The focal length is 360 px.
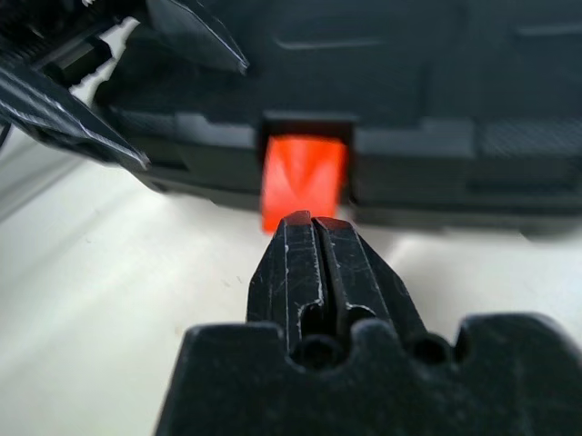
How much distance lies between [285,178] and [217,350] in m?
0.080

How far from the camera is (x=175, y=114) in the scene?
0.147 m

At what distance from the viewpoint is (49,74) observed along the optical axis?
141 millimetres

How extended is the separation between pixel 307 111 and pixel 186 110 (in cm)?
5.1

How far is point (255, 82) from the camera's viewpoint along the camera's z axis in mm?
146

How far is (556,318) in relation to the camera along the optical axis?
130 mm

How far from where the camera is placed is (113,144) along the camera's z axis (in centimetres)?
12.5

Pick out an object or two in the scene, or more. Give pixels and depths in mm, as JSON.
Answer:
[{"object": "latch", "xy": [305, 173], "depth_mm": 126}]

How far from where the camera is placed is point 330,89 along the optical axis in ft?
0.439

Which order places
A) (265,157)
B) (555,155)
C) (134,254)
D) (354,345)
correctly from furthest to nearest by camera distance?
(134,254) > (265,157) > (555,155) > (354,345)

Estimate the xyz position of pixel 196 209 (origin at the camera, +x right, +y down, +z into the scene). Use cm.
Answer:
(-4.7, -0.4, 18.5)

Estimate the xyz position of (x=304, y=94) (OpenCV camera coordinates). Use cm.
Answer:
(0.6, -4.6, 13.6)

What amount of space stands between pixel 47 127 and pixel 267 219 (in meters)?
0.083

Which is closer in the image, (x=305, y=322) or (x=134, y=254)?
(x=305, y=322)

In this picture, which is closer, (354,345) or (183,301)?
(354,345)

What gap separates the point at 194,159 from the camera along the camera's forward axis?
15.4 centimetres

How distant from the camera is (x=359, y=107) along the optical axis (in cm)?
12.6

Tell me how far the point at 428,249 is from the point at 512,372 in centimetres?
10.3
